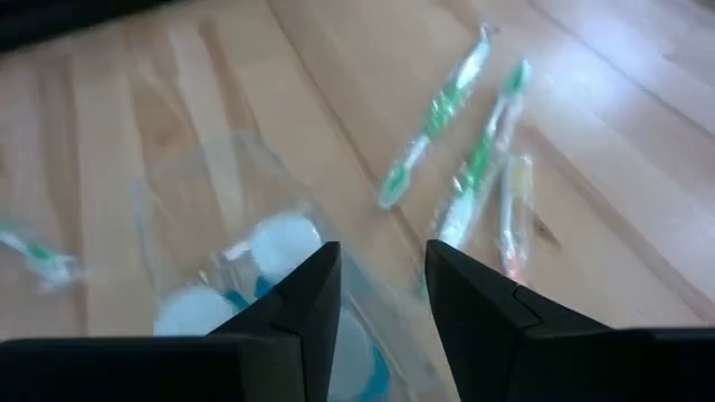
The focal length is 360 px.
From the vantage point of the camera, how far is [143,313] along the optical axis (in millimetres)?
202

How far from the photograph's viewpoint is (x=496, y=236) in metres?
0.211

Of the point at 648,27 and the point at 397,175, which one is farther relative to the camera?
the point at 648,27

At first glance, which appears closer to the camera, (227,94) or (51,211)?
(51,211)

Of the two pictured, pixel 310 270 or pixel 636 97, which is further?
pixel 636 97

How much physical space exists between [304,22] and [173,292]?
10.06 inches

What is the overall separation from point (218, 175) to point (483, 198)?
175 millimetres

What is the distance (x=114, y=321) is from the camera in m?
0.201

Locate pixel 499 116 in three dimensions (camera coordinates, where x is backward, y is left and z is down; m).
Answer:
(-0.255, -0.102, -0.058)

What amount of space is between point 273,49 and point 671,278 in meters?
0.321

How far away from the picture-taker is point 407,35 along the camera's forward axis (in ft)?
1.029

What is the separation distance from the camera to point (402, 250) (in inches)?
8.32

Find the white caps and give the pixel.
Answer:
(285,241)

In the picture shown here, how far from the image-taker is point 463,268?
0.087m

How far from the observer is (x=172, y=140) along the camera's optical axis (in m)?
0.269

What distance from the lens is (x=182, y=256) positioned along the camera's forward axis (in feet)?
0.720

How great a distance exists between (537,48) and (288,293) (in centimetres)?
30.8

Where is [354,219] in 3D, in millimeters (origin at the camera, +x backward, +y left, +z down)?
(-225, 0, 13)
